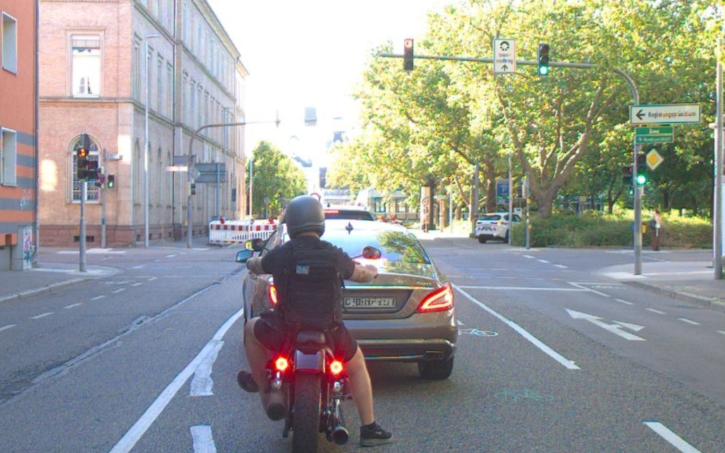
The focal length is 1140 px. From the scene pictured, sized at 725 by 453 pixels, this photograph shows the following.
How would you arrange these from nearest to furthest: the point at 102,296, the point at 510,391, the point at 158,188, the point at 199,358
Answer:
the point at 510,391
the point at 199,358
the point at 102,296
the point at 158,188

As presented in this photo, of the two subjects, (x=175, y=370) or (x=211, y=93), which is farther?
(x=211, y=93)

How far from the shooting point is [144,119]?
2017 inches

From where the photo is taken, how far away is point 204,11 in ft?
229

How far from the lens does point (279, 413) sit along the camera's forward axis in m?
6.73

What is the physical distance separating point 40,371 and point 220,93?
227 feet

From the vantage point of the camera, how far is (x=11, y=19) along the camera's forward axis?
28972 millimetres

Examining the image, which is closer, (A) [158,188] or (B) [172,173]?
(A) [158,188]

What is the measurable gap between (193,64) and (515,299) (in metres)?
47.3

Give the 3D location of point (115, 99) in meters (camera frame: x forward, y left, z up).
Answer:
(47.92, 10.42, 5.10)

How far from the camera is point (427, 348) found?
9.65m

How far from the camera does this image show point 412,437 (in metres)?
7.86

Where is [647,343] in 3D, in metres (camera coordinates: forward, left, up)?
(14.28, -3.56, -1.40)

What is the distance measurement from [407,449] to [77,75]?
143 ft

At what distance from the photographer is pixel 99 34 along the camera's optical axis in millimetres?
48111

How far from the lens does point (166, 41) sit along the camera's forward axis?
57266 mm

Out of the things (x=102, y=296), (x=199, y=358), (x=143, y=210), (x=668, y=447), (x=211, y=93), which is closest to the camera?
(x=668, y=447)

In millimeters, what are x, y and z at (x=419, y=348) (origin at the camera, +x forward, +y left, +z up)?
(9655, -481, -987)

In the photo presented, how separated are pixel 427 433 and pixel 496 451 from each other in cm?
65

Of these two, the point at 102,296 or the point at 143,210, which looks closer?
the point at 102,296

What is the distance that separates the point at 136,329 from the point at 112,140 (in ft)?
110

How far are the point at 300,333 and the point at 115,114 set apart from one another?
4259 centimetres

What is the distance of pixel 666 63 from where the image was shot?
5057cm
